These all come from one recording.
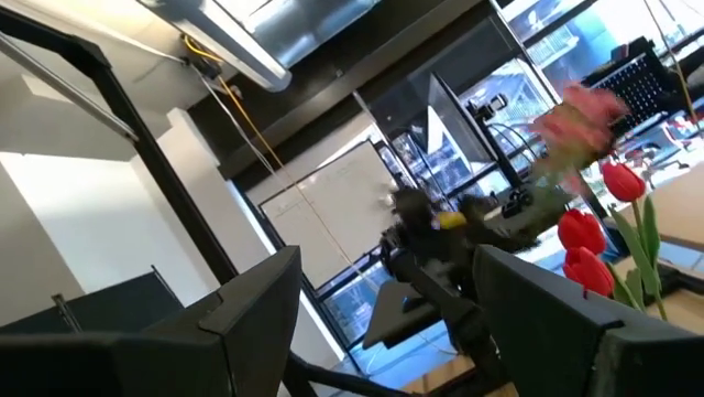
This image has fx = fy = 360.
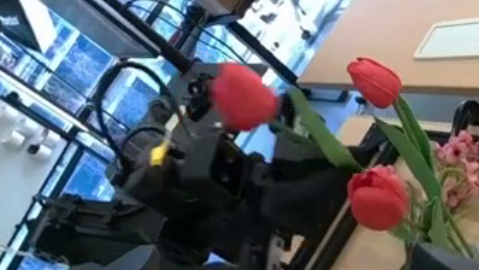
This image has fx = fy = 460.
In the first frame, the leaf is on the right.
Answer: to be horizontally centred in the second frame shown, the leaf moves left.
